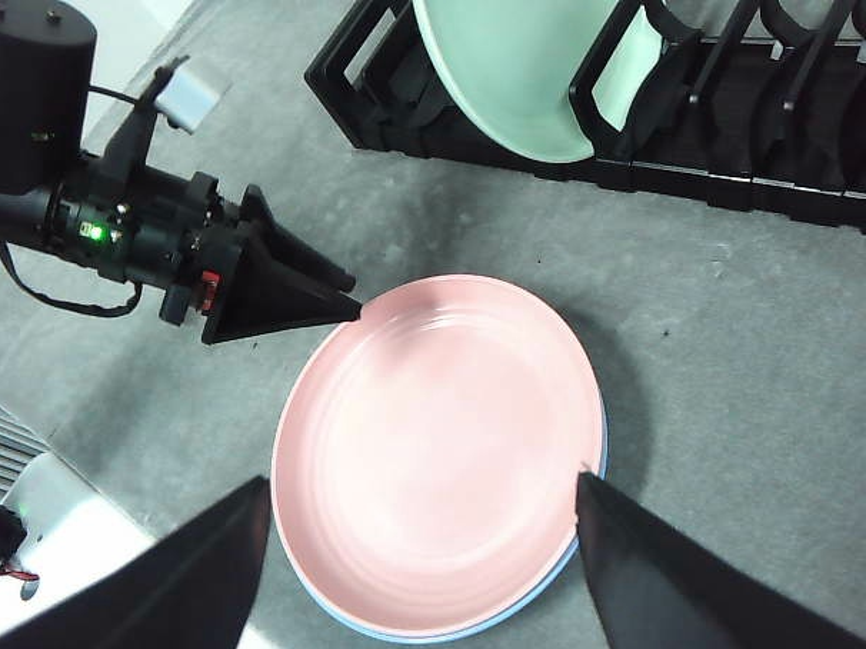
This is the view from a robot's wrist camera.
the rack seen at (x=752, y=172) up/down offset (gripper frame):
Up by 31mm.
the rack seen at (x=752, y=172) offset from the jaw tips along pointing direction:
254mm.
the rack seen at (x=752, y=172) L/R of the gripper:
Right.
